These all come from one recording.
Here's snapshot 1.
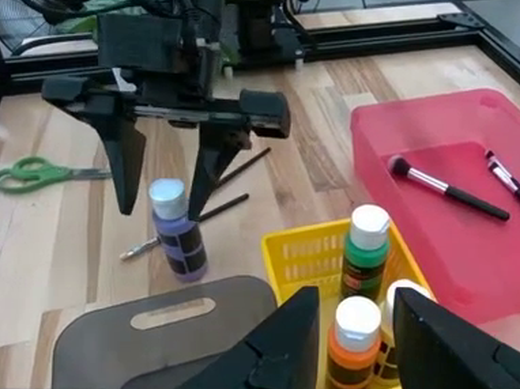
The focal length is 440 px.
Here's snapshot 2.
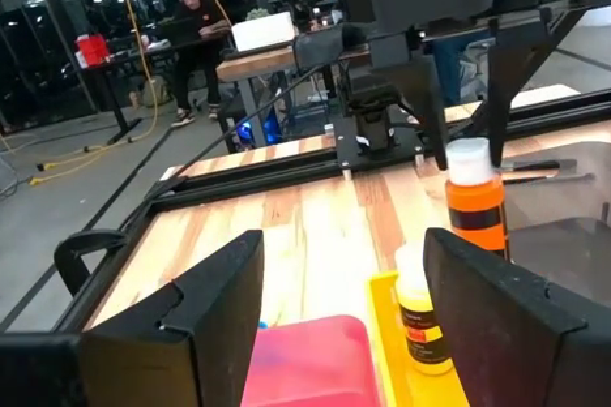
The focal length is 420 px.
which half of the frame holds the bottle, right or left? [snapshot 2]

right

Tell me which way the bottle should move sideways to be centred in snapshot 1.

right

